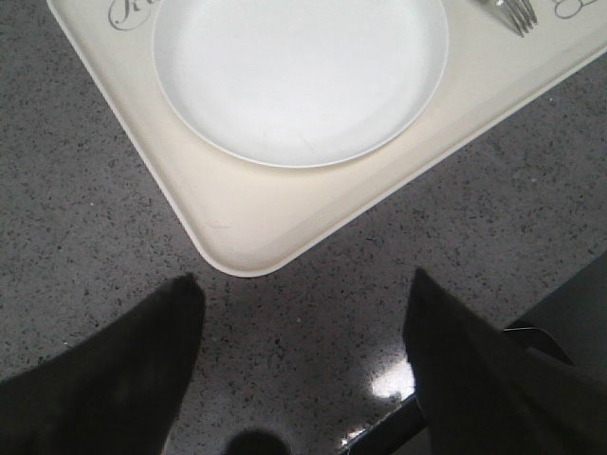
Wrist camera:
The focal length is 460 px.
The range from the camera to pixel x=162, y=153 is 29.2 centimetres.
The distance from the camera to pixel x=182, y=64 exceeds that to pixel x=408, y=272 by 4.5 centimetres.
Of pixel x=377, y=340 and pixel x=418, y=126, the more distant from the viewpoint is pixel x=418, y=126.
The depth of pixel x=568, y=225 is 27.1 centimetres.
